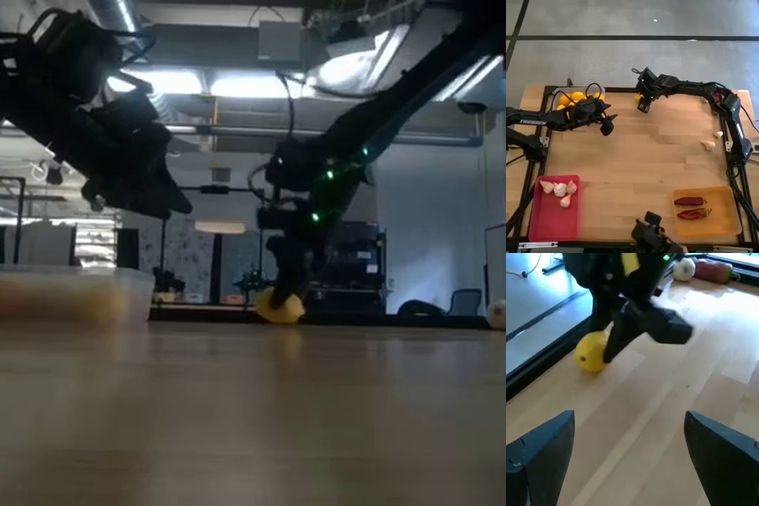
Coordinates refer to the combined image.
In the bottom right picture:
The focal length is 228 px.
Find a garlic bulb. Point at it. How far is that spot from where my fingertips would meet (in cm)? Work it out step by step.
Where the fingertips would meet: pixel (630, 421), depth: about 11.0 cm
Garlic bulb: pixel (685, 267), depth: about 48.4 cm
Ahead = object depth - fingertip depth = 48.4 - 11.0 = 37.4 cm
Right of the fingertips: about 15.2 cm
Down from the fingertips: about -26.4 cm
Total distance = sqrt(ahead^2 + right^2 + down^2) = sqrt(37.4^2 + 15.2^2 + (-26.4)^2) = 48.2 cm
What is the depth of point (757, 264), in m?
0.53
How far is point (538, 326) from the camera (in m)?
1.87
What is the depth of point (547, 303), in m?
2.12
